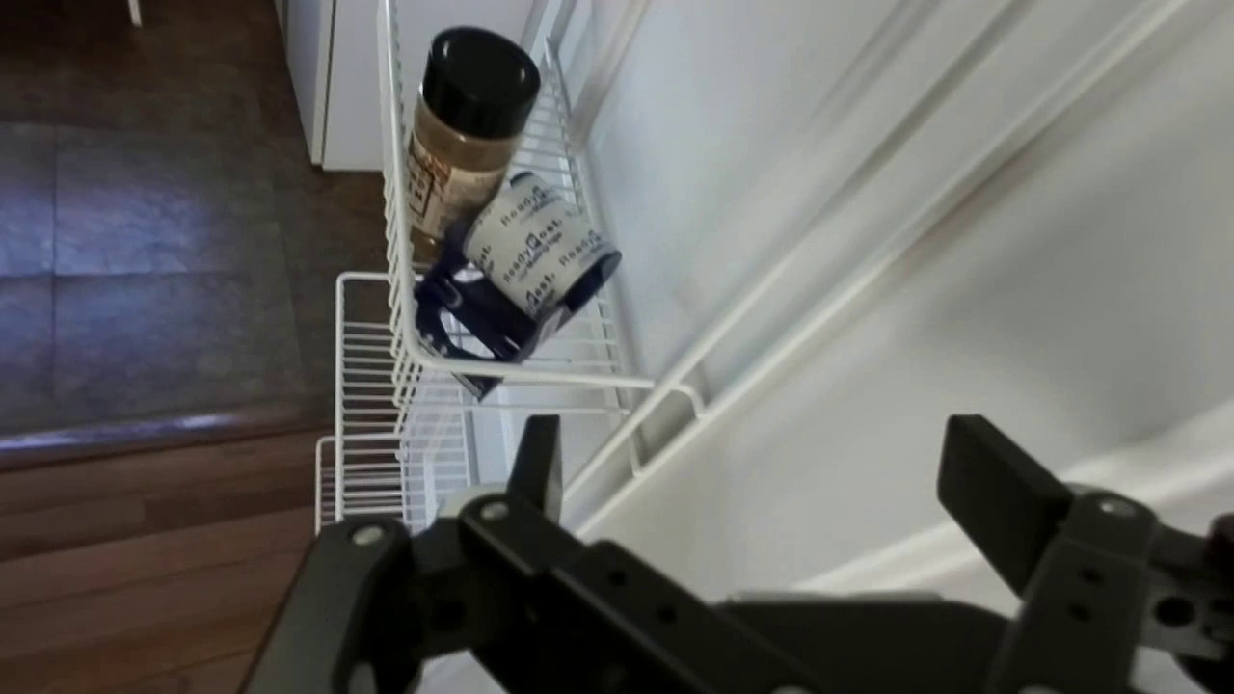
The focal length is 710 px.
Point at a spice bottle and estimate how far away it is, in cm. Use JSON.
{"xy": [482, 75], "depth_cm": 27.9}
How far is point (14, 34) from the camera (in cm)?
113.9
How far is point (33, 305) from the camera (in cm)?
94.7
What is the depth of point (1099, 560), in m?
0.09
